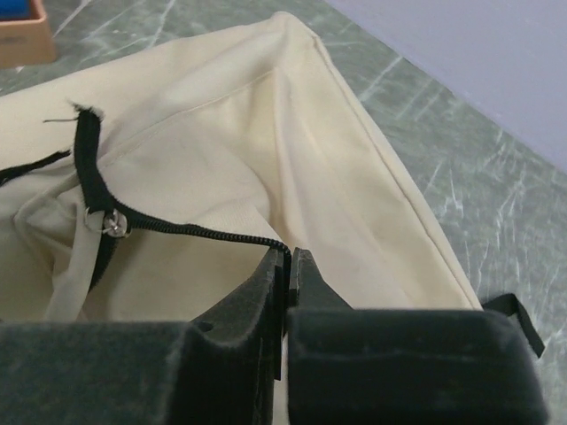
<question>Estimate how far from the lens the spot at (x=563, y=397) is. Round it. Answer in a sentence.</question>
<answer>The camera sees the spot at (x=563, y=397) at a depth of 15in.</answer>
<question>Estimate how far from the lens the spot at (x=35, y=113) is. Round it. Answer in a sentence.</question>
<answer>The camera sees the spot at (x=35, y=113) at a depth of 9in.</answer>
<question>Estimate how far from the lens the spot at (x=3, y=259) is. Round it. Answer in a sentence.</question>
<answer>The camera sees the spot at (x=3, y=259) at a depth of 6in.</answer>
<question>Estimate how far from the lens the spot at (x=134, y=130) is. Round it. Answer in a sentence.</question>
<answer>The camera sees the spot at (x=134, y=130) at a depth of 8in.</answer>
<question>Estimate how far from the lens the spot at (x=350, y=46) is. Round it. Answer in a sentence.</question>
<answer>The camera sees the spot at (x=350, y=46) at a depth of 16in.</answer>
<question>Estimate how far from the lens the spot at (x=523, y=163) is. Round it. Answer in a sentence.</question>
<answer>The camera sees the spot at (x=523, y=163) at a depth of 18in.</answer>
